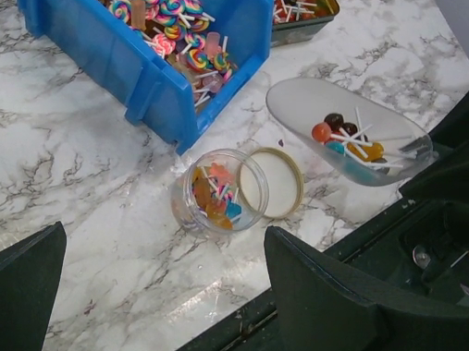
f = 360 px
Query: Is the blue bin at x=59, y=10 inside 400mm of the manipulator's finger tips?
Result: yes
